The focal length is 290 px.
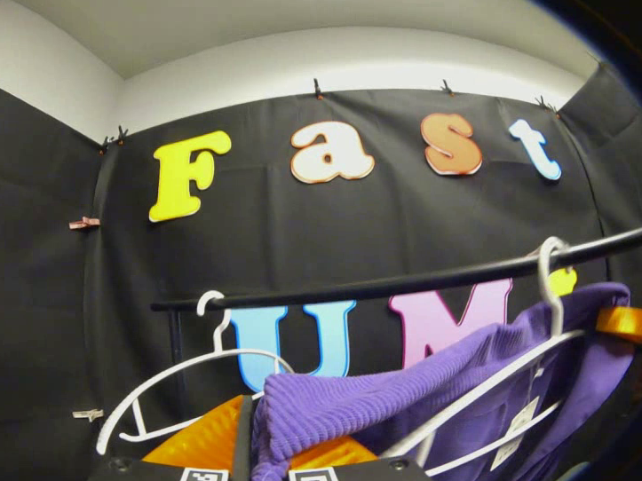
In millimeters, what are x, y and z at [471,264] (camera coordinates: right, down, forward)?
(408, 64, 682)

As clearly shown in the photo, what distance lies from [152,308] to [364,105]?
0.917 meters

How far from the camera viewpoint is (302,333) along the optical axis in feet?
2.095

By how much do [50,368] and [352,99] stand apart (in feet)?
4.641

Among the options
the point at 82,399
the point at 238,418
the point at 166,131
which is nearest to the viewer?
the point at 238,418

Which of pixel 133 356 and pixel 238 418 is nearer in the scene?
pixel 238 418

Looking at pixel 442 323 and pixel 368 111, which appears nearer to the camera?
pixel 442 323

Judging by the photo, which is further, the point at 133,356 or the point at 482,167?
the point at 482,167

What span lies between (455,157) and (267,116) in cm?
62.4

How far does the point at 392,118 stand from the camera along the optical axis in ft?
2.752

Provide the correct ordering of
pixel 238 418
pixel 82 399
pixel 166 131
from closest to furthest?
pixel 238 418 < pixel 82 399 < pixel 166 131

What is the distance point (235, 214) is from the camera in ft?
2.461

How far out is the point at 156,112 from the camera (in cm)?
147.9

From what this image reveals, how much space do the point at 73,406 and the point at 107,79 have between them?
7.785 ft

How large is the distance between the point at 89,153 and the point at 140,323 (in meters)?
0.823

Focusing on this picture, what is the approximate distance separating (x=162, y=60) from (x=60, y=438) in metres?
2.767

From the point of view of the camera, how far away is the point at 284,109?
88.0 centimetres

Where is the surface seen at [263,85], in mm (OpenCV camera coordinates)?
(-288, -1071, 1459)

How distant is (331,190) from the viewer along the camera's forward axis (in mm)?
762

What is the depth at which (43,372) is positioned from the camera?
1.430 feet

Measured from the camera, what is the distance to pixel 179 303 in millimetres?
355

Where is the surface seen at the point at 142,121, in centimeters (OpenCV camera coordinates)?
(-112.7, -95.1, 146.9)

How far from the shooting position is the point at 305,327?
2.107 ft
